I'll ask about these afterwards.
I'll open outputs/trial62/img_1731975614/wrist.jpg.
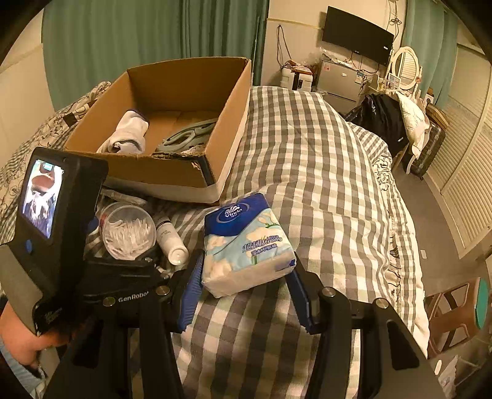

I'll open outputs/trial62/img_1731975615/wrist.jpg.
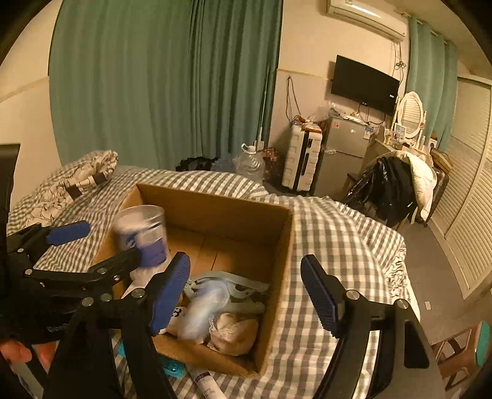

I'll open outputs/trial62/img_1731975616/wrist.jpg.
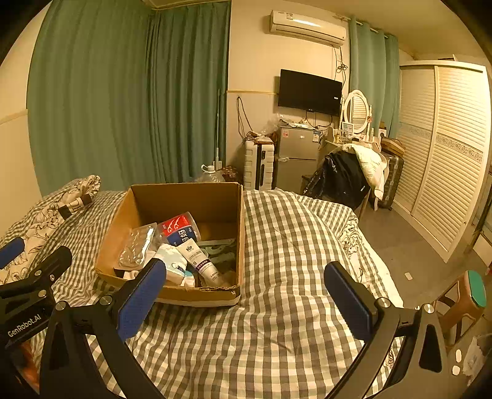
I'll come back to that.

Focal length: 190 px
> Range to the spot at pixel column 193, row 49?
152.7 centimeters
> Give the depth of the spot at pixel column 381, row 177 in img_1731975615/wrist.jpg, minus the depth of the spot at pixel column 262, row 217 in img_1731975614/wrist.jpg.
73.7 centimeters
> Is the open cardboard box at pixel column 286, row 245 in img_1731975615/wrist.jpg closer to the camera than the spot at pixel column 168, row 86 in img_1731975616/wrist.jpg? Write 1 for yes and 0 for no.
1
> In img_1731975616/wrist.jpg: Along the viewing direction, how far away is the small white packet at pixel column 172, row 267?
24.1 centimeters
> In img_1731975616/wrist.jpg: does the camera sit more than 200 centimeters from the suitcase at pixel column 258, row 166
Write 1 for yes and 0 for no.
0
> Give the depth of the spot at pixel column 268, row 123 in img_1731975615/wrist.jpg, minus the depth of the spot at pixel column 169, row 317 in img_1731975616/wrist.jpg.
160.0 centimeters
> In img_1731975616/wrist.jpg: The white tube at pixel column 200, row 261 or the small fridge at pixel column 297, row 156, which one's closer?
the white tube
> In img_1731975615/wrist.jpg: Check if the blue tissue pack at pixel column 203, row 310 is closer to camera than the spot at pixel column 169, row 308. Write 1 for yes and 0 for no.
0
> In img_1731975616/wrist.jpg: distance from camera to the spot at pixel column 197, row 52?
156.2 centimeters
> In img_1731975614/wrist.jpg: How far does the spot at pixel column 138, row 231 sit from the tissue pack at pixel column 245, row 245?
12.9 centimeters
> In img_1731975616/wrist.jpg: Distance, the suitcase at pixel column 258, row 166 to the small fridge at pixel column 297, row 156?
39.1 centimeters
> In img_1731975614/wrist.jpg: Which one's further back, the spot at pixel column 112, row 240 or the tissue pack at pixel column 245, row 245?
the spot at pixel column 112, row 240
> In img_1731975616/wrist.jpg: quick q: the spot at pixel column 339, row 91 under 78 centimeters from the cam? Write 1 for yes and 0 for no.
0
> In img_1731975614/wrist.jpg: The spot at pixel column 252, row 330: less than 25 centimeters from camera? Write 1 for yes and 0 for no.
1
